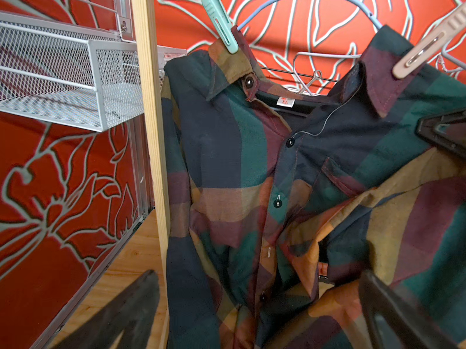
If you edit the photo so the pink clothespin at x=416, y=54 and the mint clothespin at x=222, y=33 trade places, would the mint clothespin at x=222, y=33 then be on the right or left of the pink clothespin at x=416, y=54?
a: right
b: left
=> a
To bring the pink clothespin at x=416, y=54 within the gripper's grasp, should the gripper travel toward the camera image's right side?
a: no
b: yes
=> b
